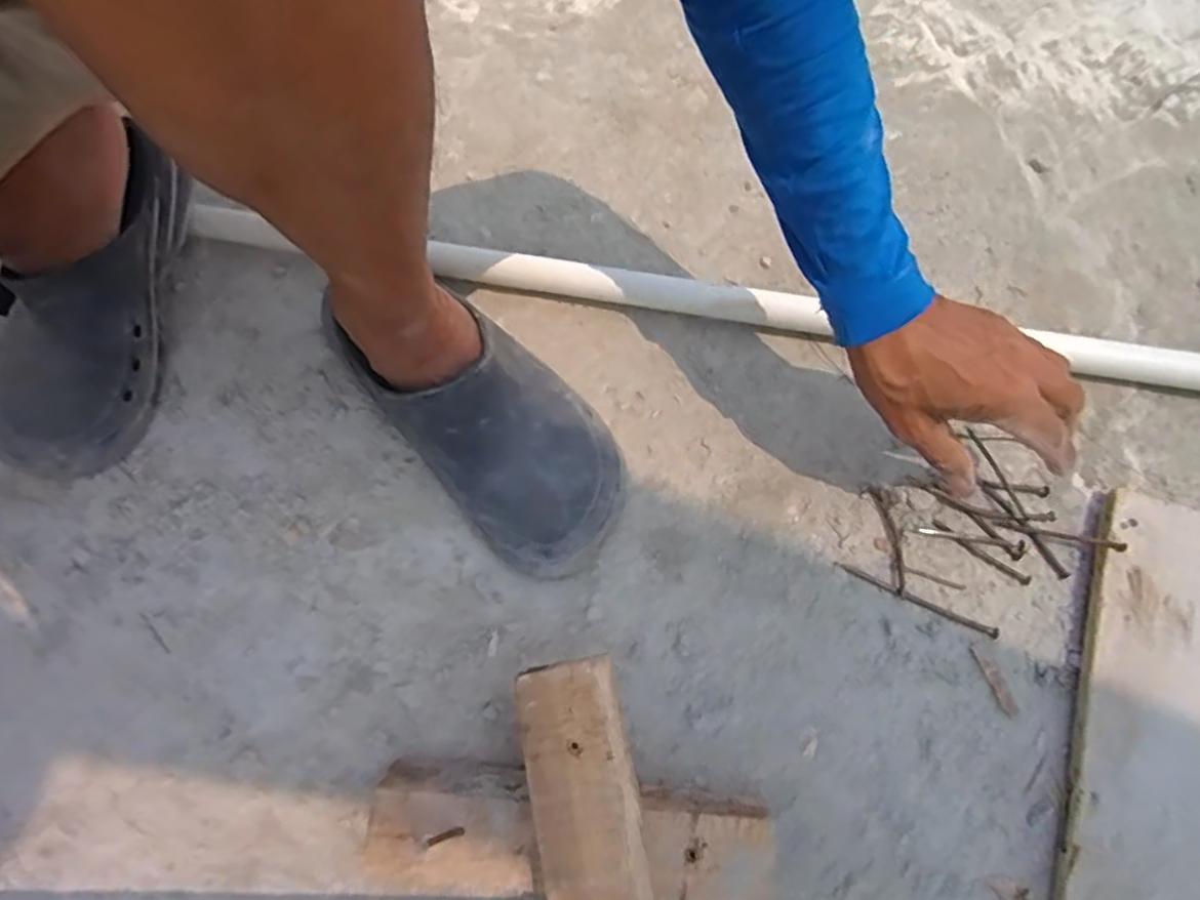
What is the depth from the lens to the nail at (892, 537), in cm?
47.7
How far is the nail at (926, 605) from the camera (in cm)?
46.4
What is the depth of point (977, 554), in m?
0.47
